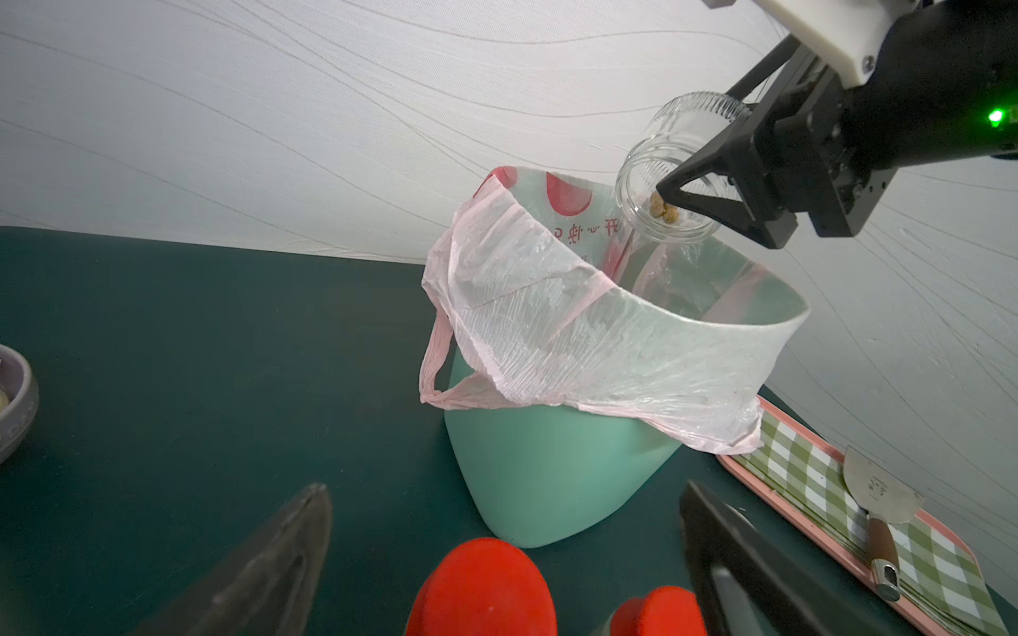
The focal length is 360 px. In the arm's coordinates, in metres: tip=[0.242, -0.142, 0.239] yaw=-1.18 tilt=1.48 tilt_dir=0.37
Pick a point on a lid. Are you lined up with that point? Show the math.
Lid: at (485, 592)
Where the gripper would land if lowered vertically: below the image
Error right in the image ≈ 0.022 m
Error up in the image ≈ 0.021 m
Image right, in the arm's axes = (cos(yaw), sin(yaw)) = (cos(-1.18), sin(-1.18)) = (0.381, -0.925)
Image up, in the arm's axes = (-sin(yaw), cos(yaw)) = (0.925, 0.381)
Move = error right · image right + error up · image up = 0.022 · (0.381, -0.925) + 0.021 · (0.925, 0.381) = (0.028, -0.012) m
Target = tip + move = (0.242, -0.142) + (0.028, -0.012) = (0.270, -0.154) m
Length of the move = √(0.028² + (-0.012)²) = 0.030 m
Lined up (within 0.02 m)? 0.030 ≥ 0.02, so no
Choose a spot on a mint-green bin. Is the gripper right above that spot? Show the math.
Mint-green bin: at (553, 465)
Where the gripper would land if lowered vertically: below the image
Error right in the image ≈ 0.070 m
Error up in the image ≈ 0.101 m
Image right, in the arm's axes = (cos(yaw), sin(yaw)) = (cos(-1.18), sin(-1.18)) = (0.381, -0.925)
Image up, in the arm's axes = (-sin(yaw), cos(yaw)) = (0.925, 0.381)
Move = error right · image right + error up · image up = 0.070 · (0.381, -0.925) + 0.101 · (0.925, 0.381) = (0.120, -0.026) m
Target = tip + move = (0.242, -0.142) + (0.120, -0.026) = (0.362, -0.168) m
Length of the move = √(0.120² + (-0.026)²) = 0.123 m
Lined up (within 0.02 m)? 0.123 ≥ 0.02, so no
